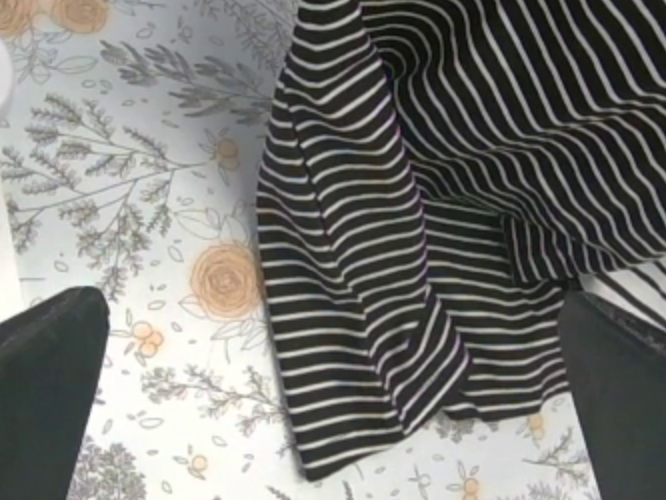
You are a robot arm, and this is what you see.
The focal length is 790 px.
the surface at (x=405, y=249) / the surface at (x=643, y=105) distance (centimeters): 13.2
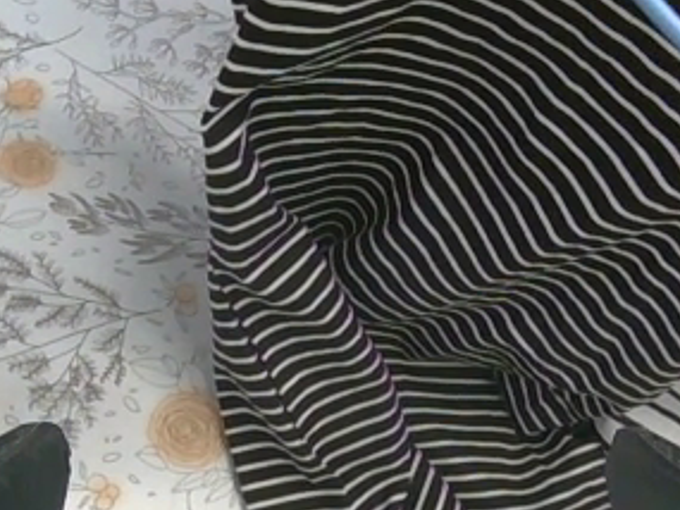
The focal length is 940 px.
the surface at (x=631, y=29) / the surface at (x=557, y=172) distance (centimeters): 6.5
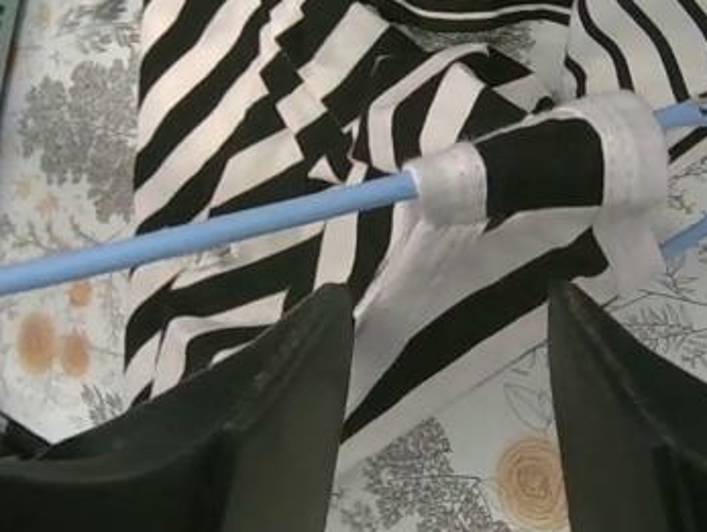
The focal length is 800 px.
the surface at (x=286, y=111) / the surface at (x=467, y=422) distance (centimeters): 17.4
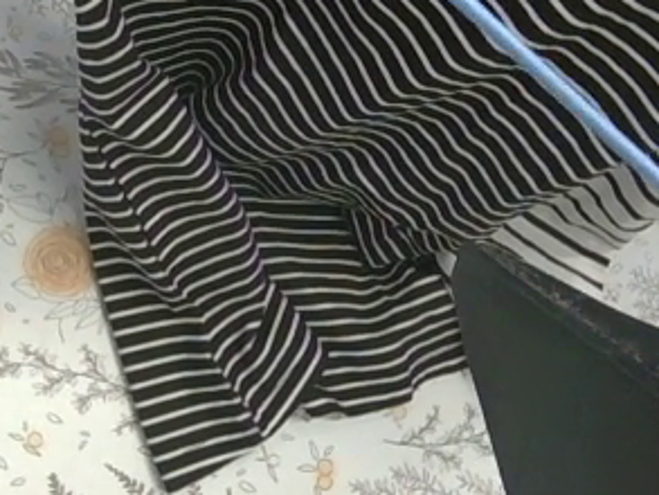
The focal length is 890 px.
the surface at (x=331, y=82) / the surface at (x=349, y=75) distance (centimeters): 1.0
